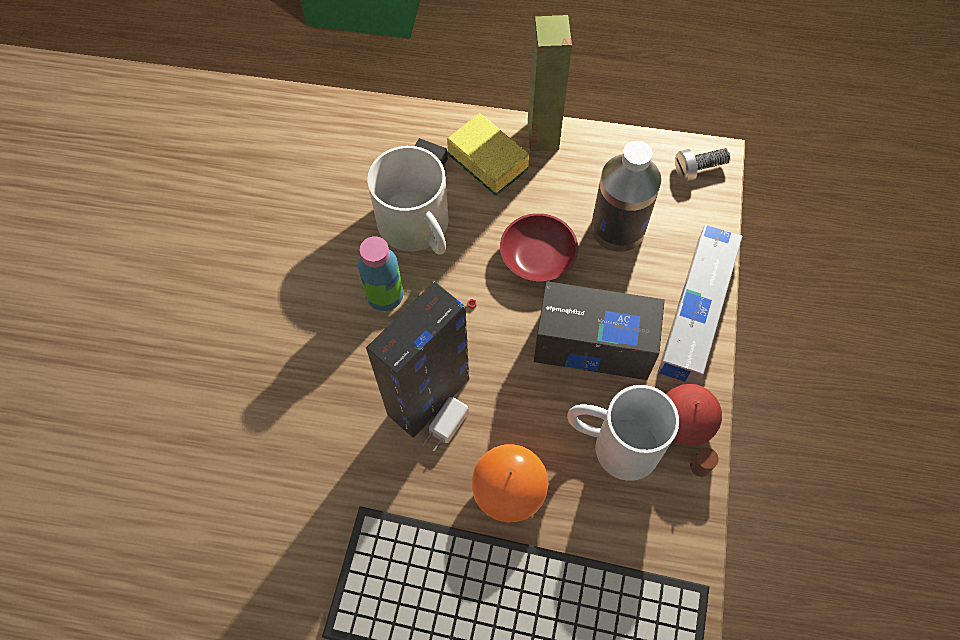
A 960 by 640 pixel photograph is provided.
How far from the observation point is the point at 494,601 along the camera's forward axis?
2.751ft

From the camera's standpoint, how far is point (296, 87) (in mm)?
1132

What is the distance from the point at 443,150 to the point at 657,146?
0.270 meters

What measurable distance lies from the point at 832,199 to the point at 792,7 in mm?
627

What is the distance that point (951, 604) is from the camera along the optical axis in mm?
1709

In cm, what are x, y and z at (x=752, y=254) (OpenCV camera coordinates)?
(64.7, -15.6, 205.1)

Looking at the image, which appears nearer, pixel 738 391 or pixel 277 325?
pixel 277 325

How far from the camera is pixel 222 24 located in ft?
7.783

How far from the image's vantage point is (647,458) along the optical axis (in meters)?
0.832

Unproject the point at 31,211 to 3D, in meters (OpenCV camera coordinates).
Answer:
(-0.547, -0.132, 1.054)

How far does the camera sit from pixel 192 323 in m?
0.988

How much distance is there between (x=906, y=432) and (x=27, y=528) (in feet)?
5.552

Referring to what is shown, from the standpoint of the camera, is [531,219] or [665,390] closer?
[665,390]

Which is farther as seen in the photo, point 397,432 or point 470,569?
point 397,432

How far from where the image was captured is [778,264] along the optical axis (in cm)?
203.9

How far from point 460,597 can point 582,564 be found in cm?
12.5

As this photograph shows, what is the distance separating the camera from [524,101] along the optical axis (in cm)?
225.1
